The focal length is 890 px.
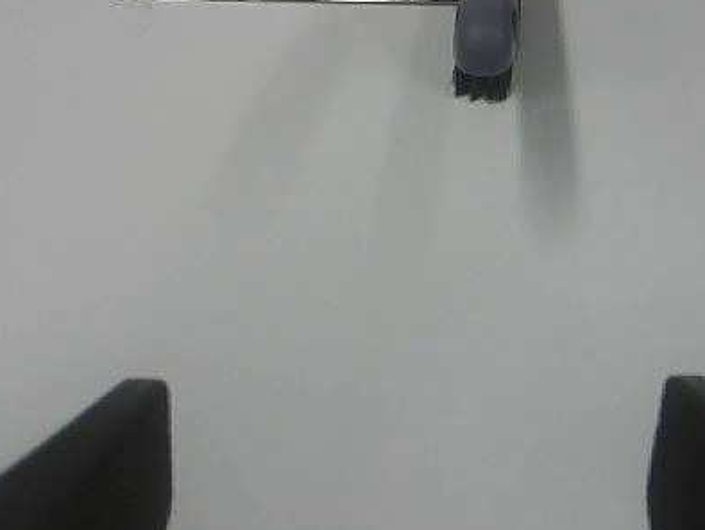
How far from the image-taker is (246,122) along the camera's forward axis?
541mm

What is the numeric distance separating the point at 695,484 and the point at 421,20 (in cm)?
53.5

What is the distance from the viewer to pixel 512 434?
39.0 cm

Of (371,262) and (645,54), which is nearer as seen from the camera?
(371,262)

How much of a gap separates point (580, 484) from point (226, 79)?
0.34 meters

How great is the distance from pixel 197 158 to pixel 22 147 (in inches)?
4.11

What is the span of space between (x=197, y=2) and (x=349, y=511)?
39.9 centimetres

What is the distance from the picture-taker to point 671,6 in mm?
593

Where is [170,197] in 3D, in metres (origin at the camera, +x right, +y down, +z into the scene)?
(-0.100, -0.037, 0.500)

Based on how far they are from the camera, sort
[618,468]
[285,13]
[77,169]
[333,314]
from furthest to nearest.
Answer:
1. [285,13]
2. [77,169]
3. [333,314]
4. [618,468]

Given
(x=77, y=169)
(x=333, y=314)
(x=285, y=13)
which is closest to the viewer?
(x=333, y=314)

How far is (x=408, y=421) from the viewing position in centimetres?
39.9

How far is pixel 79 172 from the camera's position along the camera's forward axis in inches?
20.40

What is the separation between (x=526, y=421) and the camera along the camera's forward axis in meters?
0.39

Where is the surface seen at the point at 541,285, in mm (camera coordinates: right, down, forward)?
(94, 10, 442)

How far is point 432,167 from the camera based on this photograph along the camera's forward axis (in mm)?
504

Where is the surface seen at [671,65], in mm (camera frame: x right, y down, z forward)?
(202, -126, 551)

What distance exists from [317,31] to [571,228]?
0.24m

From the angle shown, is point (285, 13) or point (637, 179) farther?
point (285, 13)

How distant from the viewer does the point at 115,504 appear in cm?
10.2

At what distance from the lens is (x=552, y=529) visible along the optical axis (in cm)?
36.2
